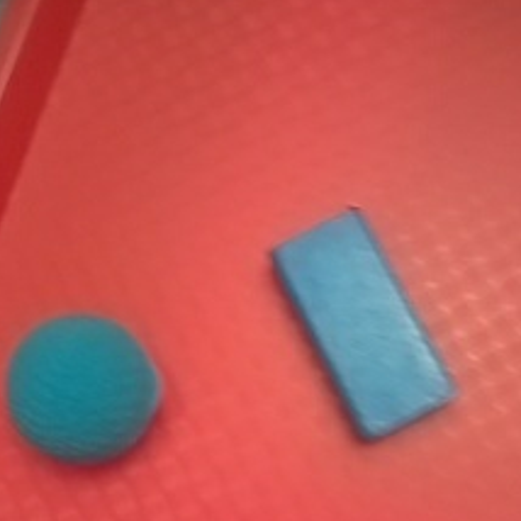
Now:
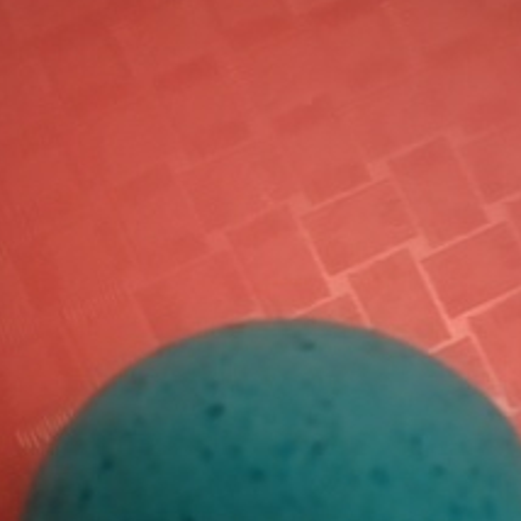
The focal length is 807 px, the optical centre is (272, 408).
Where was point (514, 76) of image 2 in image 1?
[177, 228]
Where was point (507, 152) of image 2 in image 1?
[174, 254]
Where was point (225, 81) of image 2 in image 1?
[83, 240]
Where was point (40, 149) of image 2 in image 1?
[29, 266]
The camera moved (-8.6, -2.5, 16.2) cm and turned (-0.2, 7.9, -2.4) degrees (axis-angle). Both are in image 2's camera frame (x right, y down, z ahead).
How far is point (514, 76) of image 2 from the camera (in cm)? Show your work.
Same point in image 1: (177, 228)
Lens distortion: too large to triangulate
Estimated depth ≈ 8.1 cm
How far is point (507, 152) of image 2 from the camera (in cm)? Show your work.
Same point in image 1: (174, 254)
Lens distortion: small
Without the rotation = (174, 254) rotated by (0.2, -7.9, 2.4) degrees = (65, 241)
Shift in x = 65 − 507 = -442 px
Pixels from centre = 65 − 272 = -207 px
Depth = (focal length × move right − pixels from centre × move ahead) ÷ shift = (807 × (-8.6) − (-207) × 16.2) ÷ (-442) = (-6940.2 − (-3353.4)) ÷ (-442) = -3586.8 ÷ (-442) = 8.1 cm
